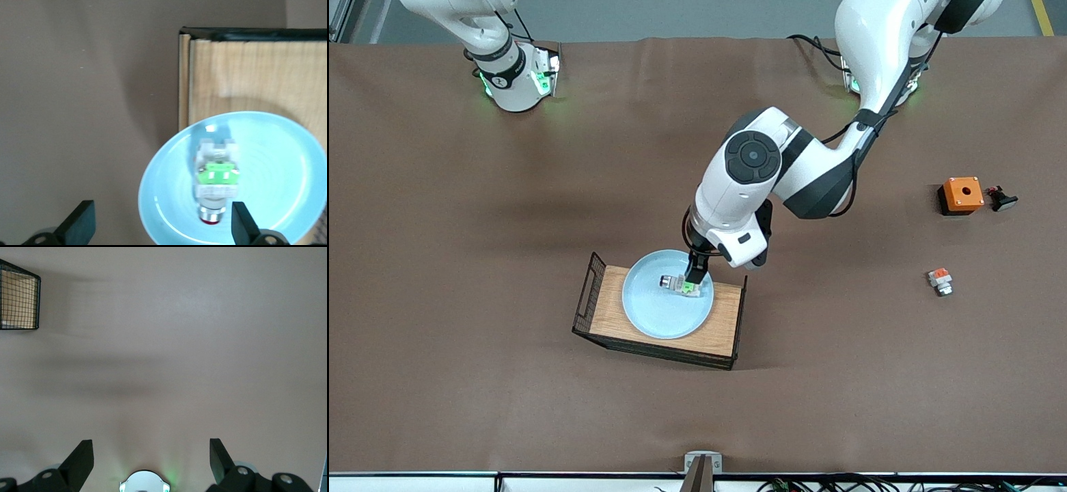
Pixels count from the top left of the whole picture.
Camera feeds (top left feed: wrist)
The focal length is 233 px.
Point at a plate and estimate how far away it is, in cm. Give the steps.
Location: (278, 178)
Edge pixels: (140, 217), (326, 155)
Apparent size = sqrt((326 - 140)^2 + (217 - 155)^2) = 196 px
True size ≈ 18.3 cm
Depth = focal length * true size / apparent size = 233 * 18.3 / 196 = 21.8 cm
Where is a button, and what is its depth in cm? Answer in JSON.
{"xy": [217, 181], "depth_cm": 20.0}
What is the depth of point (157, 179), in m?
0.225
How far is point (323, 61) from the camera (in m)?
0.199
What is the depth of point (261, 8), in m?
0.323
